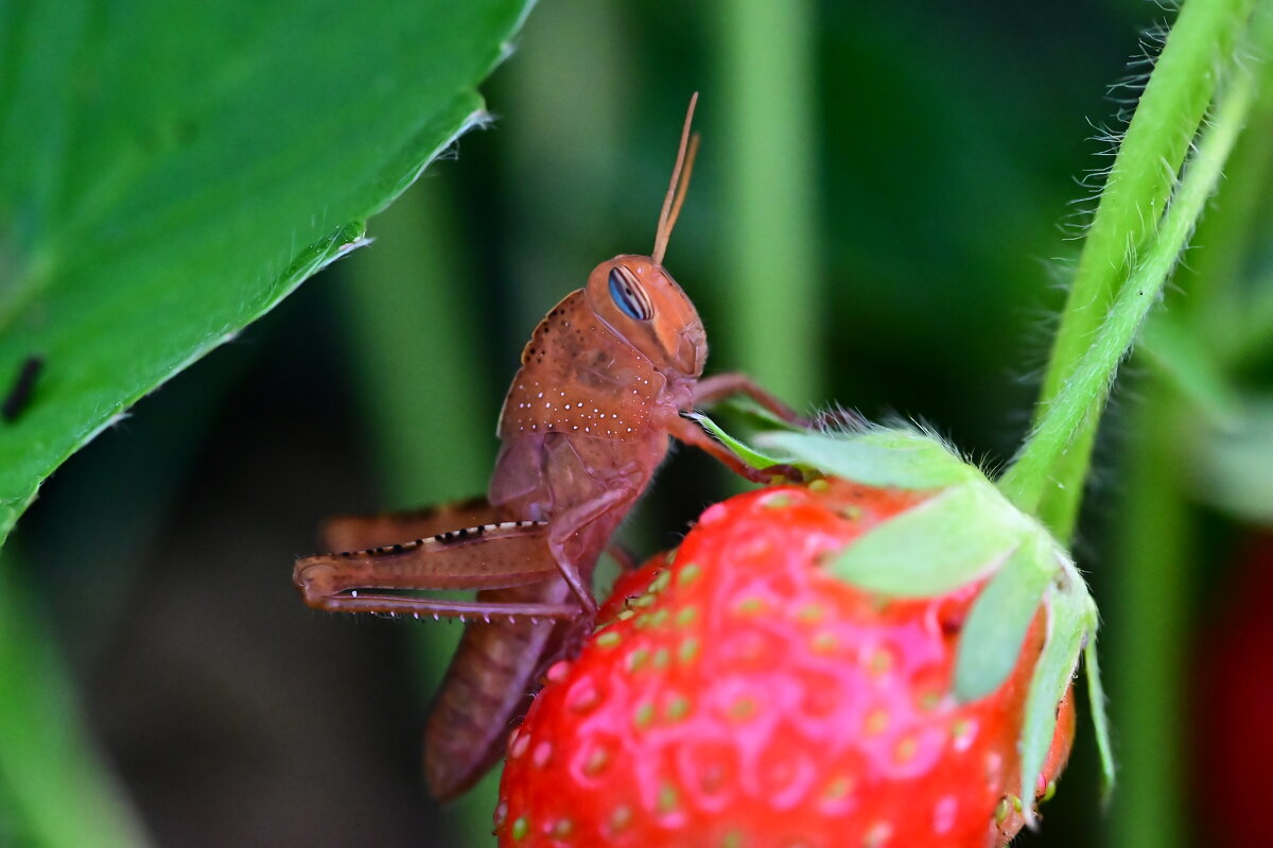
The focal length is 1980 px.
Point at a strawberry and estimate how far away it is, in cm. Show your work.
Pixel: (796, 690)
Edges: (510, 746), (1086, 624)
Size in the image = sqrt((1086 - 510)**2 + (746 - 624)**2) = 589 px
True size ~ 2.7 cm
Depth = focal length * true size / size in the image = 1980 * 2.7 / 589 = 9.1 cm
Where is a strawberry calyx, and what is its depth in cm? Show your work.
Pixel: (957, 560)
Edges: (701, 415), (1110, 785)
Size in the image = sqrt((1110 - 701)**2 + (785 - 415)**2) = 552 px
True size ~ 2.5 cm
Depth = focal length * true size / size in the image = 1980 * 2.5 / 552 = 9.0 cm
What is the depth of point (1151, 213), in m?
0.095
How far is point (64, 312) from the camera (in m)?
0.116
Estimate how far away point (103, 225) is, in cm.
12.0
